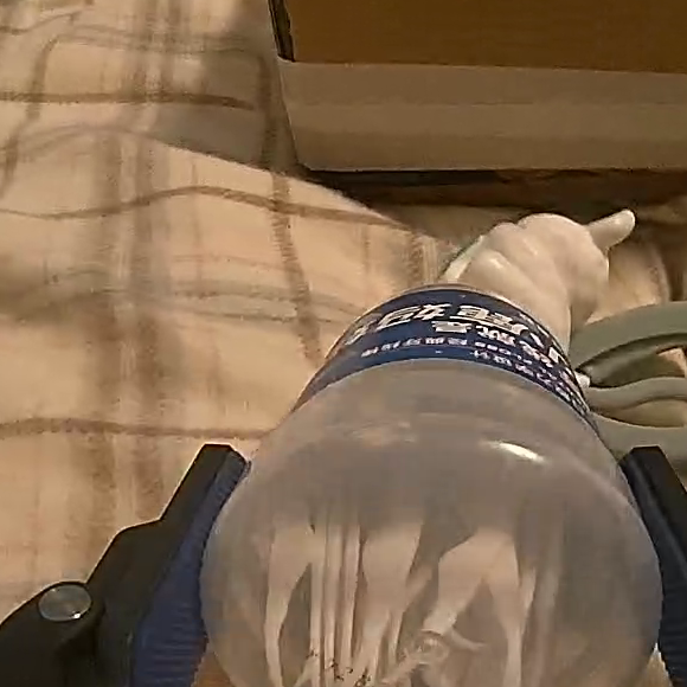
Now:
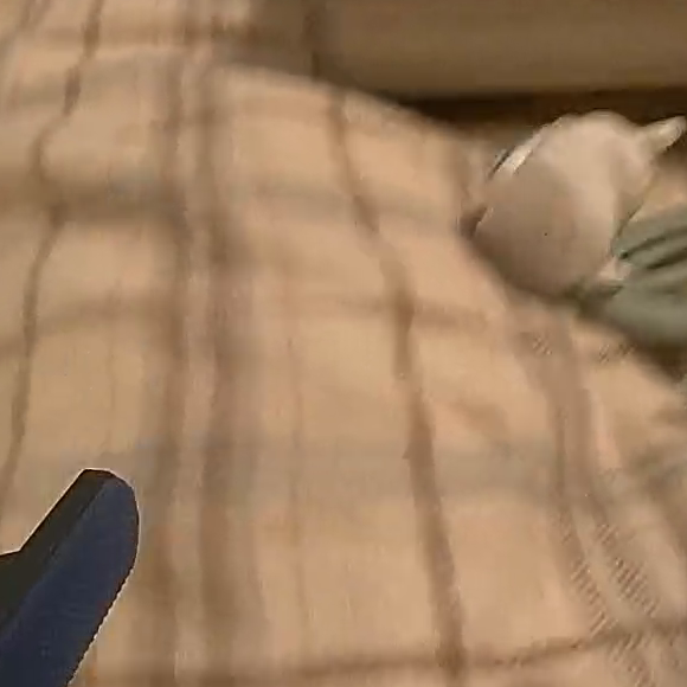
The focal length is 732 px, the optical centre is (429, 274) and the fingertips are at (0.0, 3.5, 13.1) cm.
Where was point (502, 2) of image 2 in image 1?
[464, 79]
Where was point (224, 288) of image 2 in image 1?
[155, 406]
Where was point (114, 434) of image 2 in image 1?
[37, 565]
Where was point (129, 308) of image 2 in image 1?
[56, 424]
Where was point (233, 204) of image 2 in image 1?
[169, 306]
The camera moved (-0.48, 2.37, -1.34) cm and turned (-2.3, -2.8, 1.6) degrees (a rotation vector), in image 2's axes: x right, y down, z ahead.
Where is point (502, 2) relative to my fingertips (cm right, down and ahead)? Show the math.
In image 1: (464, 79)
Lens distortion: too large to triangulate
Depth by eye ≈ 26.2 cm
Right of the camera ≈ 2.8 cm
Down from the camera ≈ -10.2 cm
From the fingertips = (right, down, depth) − fingertips = (2.8, -10.2, 26.2) − (0.0, 3.5, 13.1) = (2.8, -13.7, 13.1) cm
Would the fingertips close on that exact spot? no
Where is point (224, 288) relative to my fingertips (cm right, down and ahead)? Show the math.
In image 1: (155, 406)
Lens distortion: too large to triangulate
Depth by eye ≈ 18.6 cm
Right of the camera ≈ -5.4 cm
Down from the camera ≈ 0.4 cm
From the fingertips = (right, down, depth) − fingertips = (-5.4, 0.4, 18.6) − (0.0, 3.5, 13.1) = (-5.4, -3.1, 5.5) cm
Would the fingertips close on that exact spot? no
